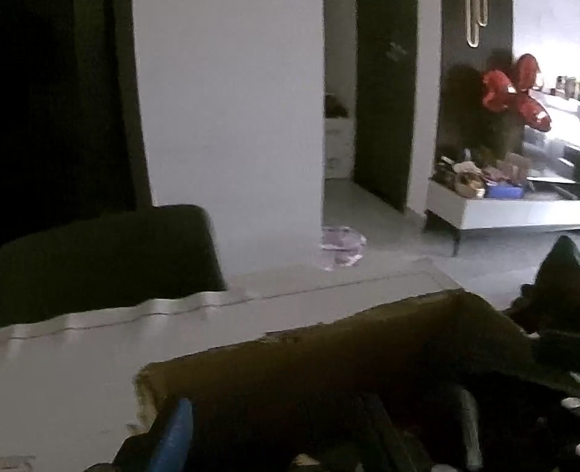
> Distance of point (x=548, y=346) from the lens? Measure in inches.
That's 5.8 inches.
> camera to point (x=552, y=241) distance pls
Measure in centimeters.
Approximately 247.1 centimeters.
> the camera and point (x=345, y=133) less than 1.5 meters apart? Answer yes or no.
no
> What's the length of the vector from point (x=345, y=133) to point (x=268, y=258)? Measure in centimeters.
They're about 230.4 centimeters apart.
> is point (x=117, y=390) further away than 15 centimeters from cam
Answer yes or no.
yes
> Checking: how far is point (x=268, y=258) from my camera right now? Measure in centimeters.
It's roughly 142.6 centimeters from the lens.
